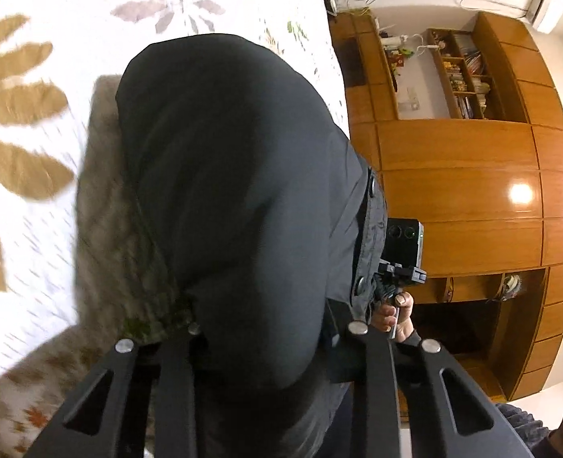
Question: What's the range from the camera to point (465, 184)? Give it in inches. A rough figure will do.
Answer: 53 in

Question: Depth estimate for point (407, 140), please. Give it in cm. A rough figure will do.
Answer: 147 cm

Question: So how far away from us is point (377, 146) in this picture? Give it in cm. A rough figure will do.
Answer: 156 cm

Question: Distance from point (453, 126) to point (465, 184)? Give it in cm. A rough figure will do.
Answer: 42 cm

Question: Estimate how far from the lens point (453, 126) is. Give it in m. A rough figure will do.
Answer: 1.32 m

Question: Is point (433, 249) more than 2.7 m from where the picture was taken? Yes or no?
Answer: No

